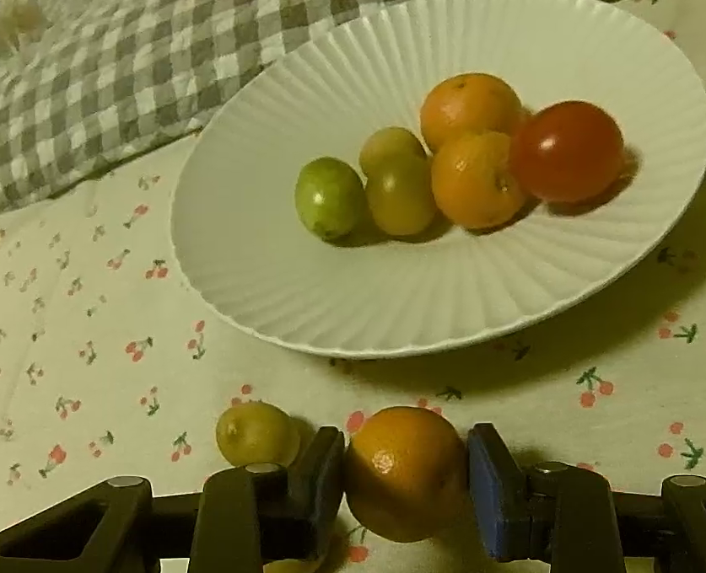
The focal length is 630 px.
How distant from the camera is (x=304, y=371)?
22.1 cm

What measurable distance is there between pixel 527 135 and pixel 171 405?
166 mm

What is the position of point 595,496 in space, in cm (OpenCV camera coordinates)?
(3.5, 3.1, 8.4)

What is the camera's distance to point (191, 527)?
0.296 ft

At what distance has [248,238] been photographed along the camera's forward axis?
0.237m

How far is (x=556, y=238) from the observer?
194 millimetres

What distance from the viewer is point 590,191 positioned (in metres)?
0.189

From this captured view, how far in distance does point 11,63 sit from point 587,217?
1.723ft

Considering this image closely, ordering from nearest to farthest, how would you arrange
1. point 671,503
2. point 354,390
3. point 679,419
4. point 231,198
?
point 671,503 → point 679,419 → point 354,390 → point 231,198

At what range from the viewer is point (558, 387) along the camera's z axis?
0.584ft

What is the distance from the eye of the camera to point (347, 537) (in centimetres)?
17.8

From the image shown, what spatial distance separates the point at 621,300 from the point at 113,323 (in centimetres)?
22.6

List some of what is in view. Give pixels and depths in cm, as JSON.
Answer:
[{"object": "white ribbed plate", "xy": [408, 297], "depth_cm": 19.9}, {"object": "red tomato", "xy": [566, 152], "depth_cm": 18.5}, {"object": "orange", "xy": [406, 472], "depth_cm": 12.2}]

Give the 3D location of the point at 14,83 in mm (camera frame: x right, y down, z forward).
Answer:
(-267, -156, 424)

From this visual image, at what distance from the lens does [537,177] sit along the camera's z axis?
0.632ft

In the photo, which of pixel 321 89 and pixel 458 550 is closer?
pixel 458 550

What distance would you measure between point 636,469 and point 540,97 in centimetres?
16.3

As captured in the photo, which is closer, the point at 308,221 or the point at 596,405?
the point at 596,405
